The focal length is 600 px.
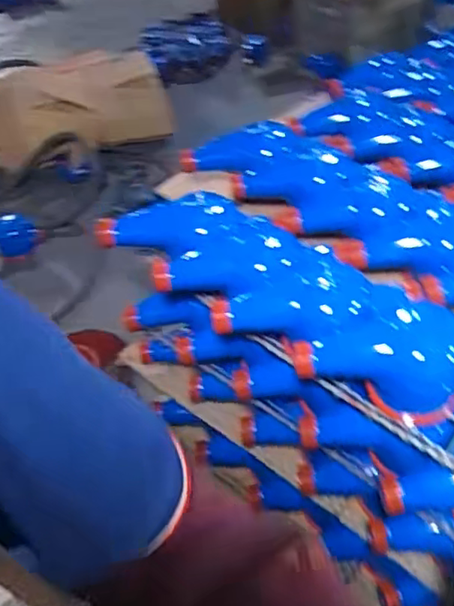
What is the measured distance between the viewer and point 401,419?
1.661 feet

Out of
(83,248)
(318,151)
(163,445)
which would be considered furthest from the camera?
(83,248)

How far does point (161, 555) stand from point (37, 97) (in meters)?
1.404

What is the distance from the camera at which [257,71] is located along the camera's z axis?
2019mm

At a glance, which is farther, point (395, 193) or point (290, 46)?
point (290, 46)

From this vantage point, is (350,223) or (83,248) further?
(83,248)

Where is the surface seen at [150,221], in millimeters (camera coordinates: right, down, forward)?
(-78, -87, 630)

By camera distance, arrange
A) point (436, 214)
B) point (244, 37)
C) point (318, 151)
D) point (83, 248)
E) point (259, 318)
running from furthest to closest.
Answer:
point (244, 37)
point (83, 248)
point (318, 151)
point (436, 214)
point (259, 318)

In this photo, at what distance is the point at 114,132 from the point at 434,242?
44.93 inches

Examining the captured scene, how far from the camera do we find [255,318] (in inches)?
21.23

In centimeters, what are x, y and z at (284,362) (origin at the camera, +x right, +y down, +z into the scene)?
(5.9, 5.8, 60.7)

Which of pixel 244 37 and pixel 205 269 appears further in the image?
pixel 244 37

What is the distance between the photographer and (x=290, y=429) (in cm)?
65.3

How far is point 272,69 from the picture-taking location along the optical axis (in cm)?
201.1

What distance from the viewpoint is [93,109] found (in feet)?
4.923

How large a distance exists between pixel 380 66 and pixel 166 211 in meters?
0.466

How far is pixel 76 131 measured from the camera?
4.979 ft

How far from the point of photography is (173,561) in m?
0.315

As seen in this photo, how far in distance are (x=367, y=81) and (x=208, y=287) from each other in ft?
1.572

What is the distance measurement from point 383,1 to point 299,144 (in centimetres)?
140.0

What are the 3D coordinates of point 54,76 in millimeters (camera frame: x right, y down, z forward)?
(-420, -561, 1488)

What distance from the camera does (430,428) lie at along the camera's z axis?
506 millimetres

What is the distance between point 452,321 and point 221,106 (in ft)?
5.283
